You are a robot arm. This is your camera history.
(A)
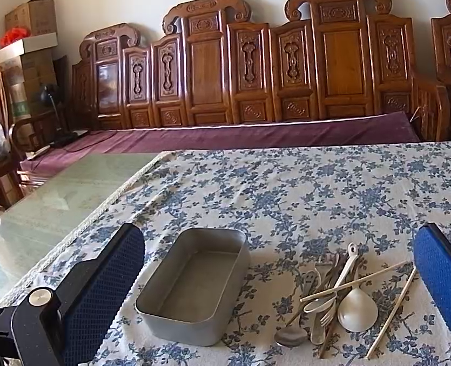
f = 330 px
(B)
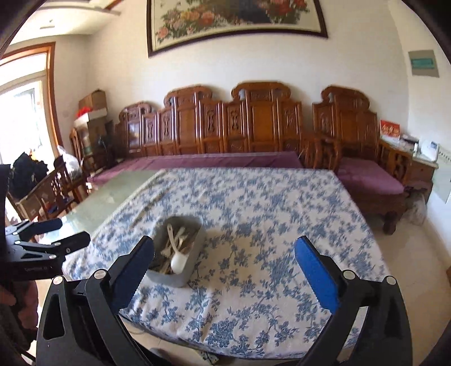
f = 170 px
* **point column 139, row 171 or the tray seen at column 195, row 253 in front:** the tray seen at column 195, row 253
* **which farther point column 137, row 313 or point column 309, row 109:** point column 309, row 109
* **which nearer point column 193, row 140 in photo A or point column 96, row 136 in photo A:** point column 193, row 140 in photo A
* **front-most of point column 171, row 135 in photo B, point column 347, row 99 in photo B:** point column 347, row 99 in photo B
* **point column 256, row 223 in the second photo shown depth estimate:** 53 cm
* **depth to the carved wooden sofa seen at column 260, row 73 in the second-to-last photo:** 159 cm
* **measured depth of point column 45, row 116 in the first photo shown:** 187 cm
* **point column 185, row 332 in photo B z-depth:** 25 cm
